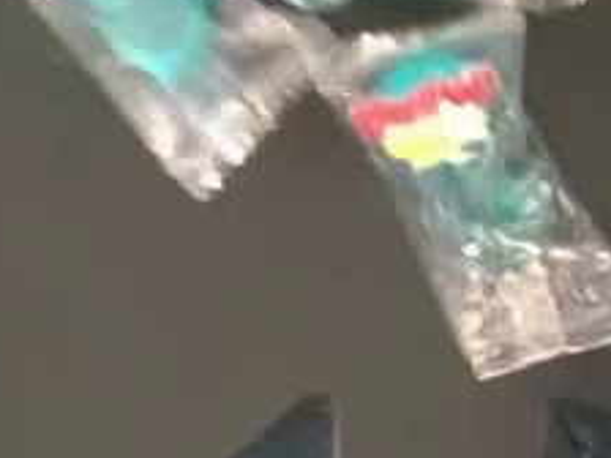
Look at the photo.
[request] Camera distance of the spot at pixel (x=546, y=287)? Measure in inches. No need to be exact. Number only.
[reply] 7
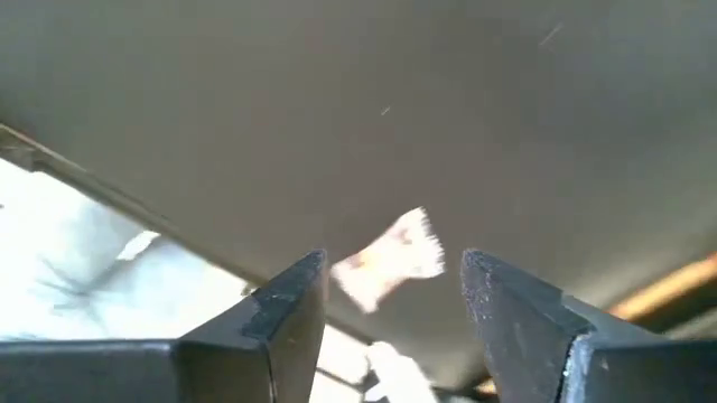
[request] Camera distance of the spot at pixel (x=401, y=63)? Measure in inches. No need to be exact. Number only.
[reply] 7
